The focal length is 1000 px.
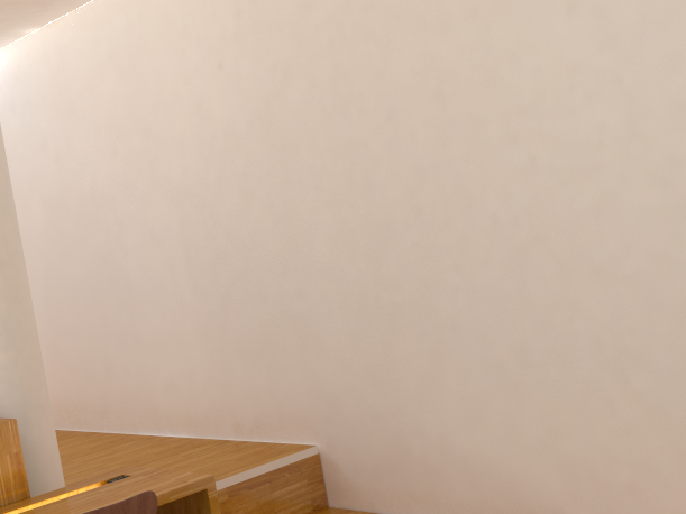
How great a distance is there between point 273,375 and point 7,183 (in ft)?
6.41

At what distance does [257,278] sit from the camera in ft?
20.1

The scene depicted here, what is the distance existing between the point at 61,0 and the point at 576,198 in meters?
4.27

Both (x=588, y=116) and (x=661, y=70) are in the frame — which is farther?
(x=588, y=116)

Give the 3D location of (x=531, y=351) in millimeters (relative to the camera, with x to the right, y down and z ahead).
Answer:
(886, 445, 4677)

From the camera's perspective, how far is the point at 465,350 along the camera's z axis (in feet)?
16.3

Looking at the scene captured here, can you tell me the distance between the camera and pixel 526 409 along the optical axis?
4749 millimetres

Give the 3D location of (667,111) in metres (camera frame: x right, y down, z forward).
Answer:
(1.31, -0.59, 4.00)

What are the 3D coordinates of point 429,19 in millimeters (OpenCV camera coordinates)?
(422, -1158, 4842)

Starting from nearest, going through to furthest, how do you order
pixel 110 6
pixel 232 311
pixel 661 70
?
1. pixel 661 70
2. pixel 232 311
3. pixel 110 6

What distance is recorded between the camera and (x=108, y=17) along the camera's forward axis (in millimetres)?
6969

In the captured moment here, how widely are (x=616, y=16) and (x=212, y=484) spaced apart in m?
2.69

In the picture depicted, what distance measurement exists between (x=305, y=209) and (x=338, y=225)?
0.28 meters

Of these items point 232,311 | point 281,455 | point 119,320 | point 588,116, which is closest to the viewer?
point 588,116

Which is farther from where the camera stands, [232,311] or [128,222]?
[128,222]

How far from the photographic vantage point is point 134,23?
6742mm

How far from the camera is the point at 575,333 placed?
4.48 meters

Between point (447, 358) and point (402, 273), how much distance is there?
1.66ft

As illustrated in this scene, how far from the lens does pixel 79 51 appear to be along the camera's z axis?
7326 mm

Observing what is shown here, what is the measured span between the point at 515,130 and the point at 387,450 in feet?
6.47

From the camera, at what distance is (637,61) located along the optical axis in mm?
4070

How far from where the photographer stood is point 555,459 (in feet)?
15.3

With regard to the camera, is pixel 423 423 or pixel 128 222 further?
pixel 128 222
